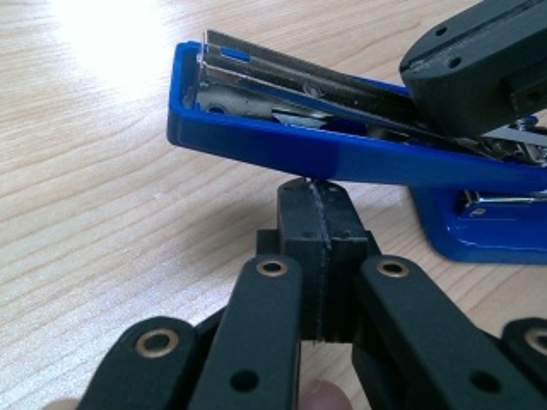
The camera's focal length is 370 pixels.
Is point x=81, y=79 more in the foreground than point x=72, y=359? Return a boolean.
false

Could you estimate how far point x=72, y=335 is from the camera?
9.5 centimetres.

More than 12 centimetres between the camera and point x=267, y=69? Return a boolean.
false

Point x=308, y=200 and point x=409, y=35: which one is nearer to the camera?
I'd say point x=308, y=200.

